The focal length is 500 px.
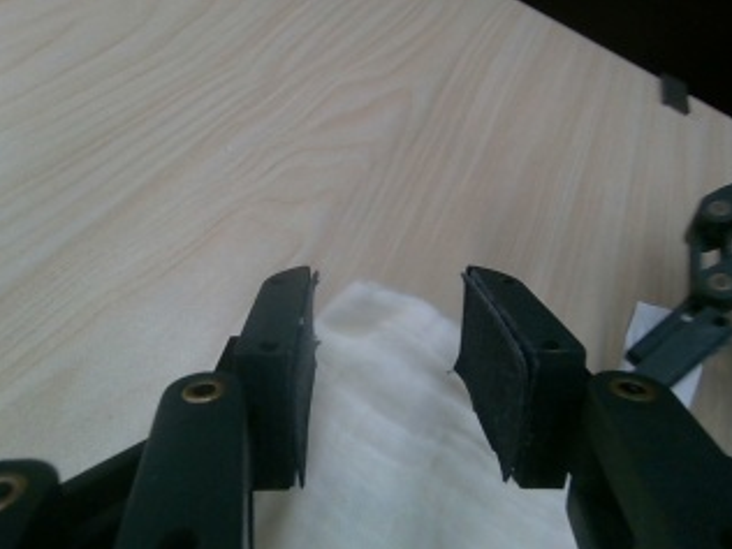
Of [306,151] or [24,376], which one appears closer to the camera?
[24,376]

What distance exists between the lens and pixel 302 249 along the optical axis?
186 mm

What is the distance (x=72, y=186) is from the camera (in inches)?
6.67

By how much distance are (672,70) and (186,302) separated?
0.449 metres

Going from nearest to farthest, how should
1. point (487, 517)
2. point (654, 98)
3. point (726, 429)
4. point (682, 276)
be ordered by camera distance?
point (487, 517) → point (726, 429) → point (682, 276) → point (654, 98)

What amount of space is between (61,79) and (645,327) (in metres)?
0.264

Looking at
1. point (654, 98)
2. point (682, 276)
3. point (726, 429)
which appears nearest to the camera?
point (726, 429)

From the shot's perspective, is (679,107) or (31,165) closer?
(31,165)

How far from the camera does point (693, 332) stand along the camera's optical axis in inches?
5.61

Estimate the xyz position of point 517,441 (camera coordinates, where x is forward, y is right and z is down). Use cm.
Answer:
(7.6, 2.2, 2.5)

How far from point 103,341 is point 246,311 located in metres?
0.044

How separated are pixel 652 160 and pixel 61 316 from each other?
1.049ft

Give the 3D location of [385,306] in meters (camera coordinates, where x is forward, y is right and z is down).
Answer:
(0.182, 0.007, 0.012)

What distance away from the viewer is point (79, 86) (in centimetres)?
19.6

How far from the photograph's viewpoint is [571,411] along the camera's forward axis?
0.074 meters

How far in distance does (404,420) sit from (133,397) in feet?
0.264

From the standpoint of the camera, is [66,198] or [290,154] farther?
[290,154]

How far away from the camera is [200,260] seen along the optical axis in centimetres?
16.9

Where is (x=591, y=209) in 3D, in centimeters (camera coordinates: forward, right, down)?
(26.0, 11.4, -3.3)

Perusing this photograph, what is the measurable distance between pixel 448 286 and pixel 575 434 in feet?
0.416

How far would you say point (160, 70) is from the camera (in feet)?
0.713

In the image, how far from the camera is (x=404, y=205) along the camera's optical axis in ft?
0.714

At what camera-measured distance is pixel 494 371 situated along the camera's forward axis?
8.7 centimetres
